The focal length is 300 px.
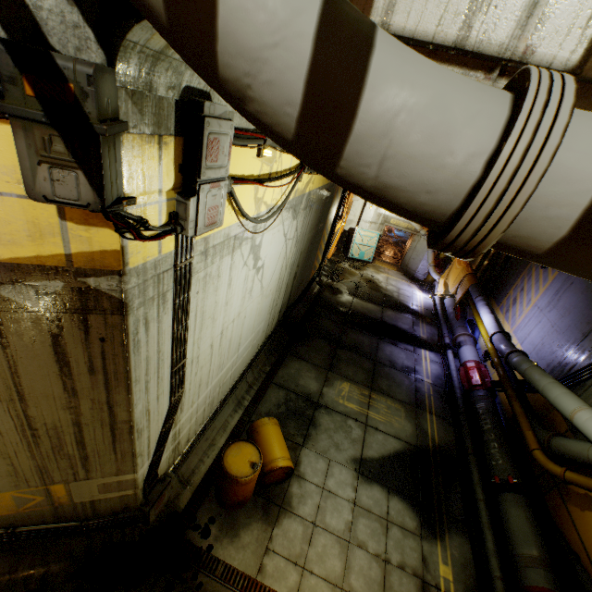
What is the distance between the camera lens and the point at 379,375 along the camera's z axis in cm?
1043

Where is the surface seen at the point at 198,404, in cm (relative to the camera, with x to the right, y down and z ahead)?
(-185, 206, 561)

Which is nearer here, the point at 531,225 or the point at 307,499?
the point at 531,225

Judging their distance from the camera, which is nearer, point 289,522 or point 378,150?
point 378,150

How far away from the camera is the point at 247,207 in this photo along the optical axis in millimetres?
4473

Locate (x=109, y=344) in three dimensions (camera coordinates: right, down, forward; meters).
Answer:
(-1.87, 0.49, 2.97)

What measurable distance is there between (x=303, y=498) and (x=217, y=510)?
1.82m

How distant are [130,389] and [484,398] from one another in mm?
10313

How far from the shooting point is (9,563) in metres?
4.50

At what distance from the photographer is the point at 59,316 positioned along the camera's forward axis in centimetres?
267

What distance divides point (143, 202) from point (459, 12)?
238 centimetres

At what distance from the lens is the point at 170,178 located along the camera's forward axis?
2.71 m

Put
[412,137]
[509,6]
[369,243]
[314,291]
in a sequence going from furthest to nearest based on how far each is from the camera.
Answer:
[369,243], [314,291], [509,6], [412,137]

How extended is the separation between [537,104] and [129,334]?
331 cm

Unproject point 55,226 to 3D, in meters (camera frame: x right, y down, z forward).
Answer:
(-1.85, -0.54, 2.27)

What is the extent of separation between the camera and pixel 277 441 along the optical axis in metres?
6.55

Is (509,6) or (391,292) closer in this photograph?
(509,6)

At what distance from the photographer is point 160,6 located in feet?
3.01

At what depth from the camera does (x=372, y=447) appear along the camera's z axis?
7910 mm

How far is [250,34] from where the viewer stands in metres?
0.89

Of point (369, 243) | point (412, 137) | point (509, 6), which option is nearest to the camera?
point (412, 137)

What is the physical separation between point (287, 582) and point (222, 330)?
457 cm

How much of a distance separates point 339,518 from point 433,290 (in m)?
14.8
